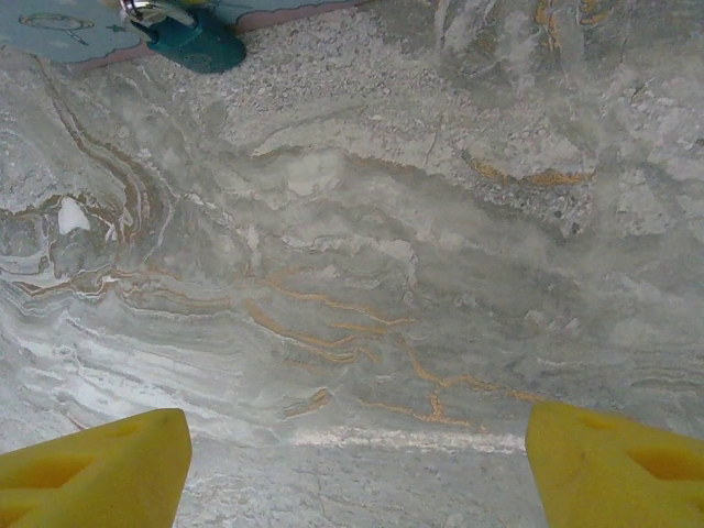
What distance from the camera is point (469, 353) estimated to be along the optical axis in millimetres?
150

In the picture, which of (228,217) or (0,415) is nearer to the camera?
(228,217)

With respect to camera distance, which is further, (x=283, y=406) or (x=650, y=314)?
(x=283, y=406)

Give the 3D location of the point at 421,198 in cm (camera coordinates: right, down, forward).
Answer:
(2.4, -2.3, 14.9)

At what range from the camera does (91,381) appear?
219 millimetres

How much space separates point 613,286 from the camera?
131mm

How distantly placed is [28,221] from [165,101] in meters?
0.11

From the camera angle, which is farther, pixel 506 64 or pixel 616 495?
pixel 506 64

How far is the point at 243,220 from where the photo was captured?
0.17 meters

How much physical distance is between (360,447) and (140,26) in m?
0.17

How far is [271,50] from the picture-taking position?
0.16 metres

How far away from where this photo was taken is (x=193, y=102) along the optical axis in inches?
6.96

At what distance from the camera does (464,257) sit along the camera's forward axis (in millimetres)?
146

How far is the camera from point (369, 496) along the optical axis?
6.71 inches

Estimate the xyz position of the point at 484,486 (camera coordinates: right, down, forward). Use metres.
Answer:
(0.047, 0.080, 0.153)

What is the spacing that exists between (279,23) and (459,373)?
144 mm

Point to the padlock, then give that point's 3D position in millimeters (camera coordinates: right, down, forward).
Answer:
(201, 46), at (-53, -77, 150)

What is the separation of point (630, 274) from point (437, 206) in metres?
0.06
